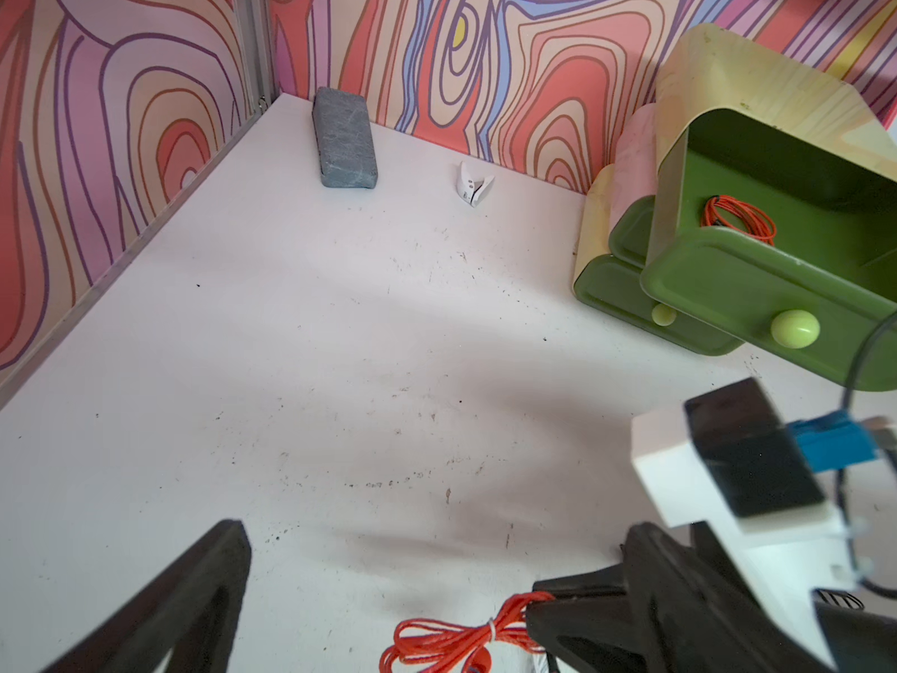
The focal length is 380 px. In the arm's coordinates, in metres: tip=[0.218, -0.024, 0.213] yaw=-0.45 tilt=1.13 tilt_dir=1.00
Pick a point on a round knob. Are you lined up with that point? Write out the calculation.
Round knob: pixel (796, 328)
Going straight down, the gripper lands at: (373, 598)
Offset right in the image ≈ 0.241 m
Offset up in the image ≈ 0.127 m
Image right, in the arm's axes = (cos(yaw), sin(yaw)) = (cos(-0.45), sin(-0.45)) = (0.900, -0.435)
Image up, in the arm's axes = (-sin(yaw), cos(yaw)) = (0.435, 0.900)
Move = offset right × image right + offset up × image up = 0.241 × (0.900, -0.435) + 0.127 × (0.435, 0.900) = (0.272, 0.009) m
Target = tip + move = (0.218, -0.024) + (0.272, 0.009) = (0.490, -0.015) m
Distance to move = √(0.272² + 0.009²) = 0.272 m
Lined up (within 0.02 m)? 0.272 ≥ 0.02, so no
